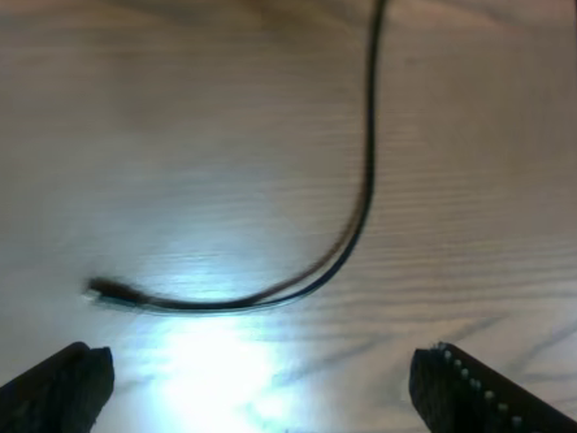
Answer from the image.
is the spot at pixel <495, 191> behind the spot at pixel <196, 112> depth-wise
Yes

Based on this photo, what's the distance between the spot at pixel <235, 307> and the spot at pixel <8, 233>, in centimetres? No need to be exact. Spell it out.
Twelve centimetres

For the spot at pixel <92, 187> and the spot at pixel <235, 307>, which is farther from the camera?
The spot at pixel <235, 307>

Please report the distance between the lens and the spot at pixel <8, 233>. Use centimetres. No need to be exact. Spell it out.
Twenty centimetres

